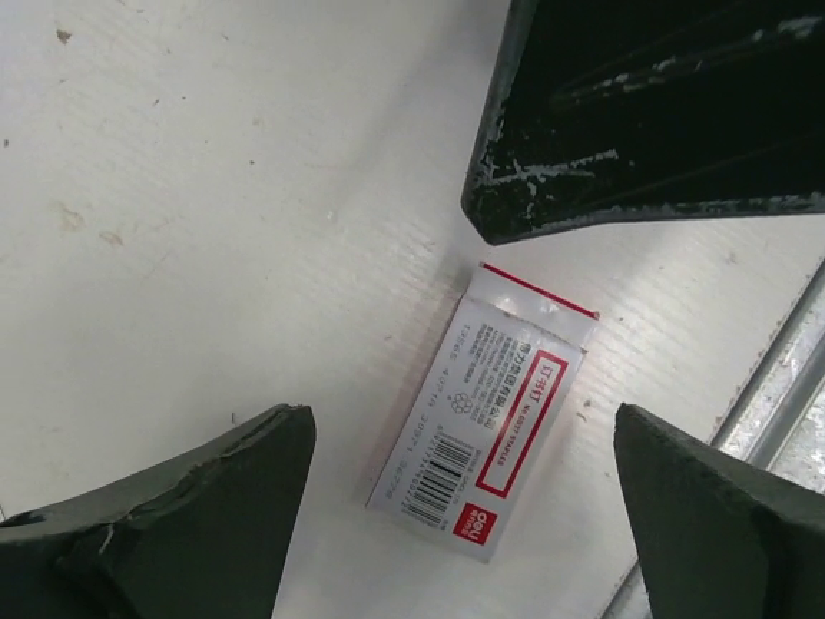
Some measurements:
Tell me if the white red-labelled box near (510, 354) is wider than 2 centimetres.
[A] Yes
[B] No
A
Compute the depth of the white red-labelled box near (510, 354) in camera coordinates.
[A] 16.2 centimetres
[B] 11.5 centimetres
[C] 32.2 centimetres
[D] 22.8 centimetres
A
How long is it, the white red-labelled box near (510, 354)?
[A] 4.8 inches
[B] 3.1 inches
B
